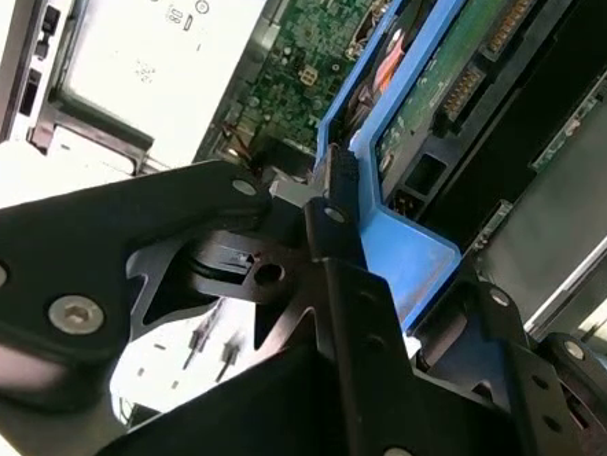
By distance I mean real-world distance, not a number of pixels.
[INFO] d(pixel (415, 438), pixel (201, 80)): 0.254 m
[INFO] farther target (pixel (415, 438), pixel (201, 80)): Pixel (201, 80)
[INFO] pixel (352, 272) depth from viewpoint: 0.097 m
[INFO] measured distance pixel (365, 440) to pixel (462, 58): 0.093 m
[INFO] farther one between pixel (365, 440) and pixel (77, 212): Pixel (77, 212)
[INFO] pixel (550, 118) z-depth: 0.123 m
